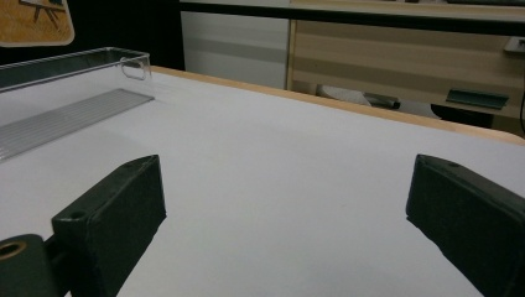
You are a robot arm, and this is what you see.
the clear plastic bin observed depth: 37 cm
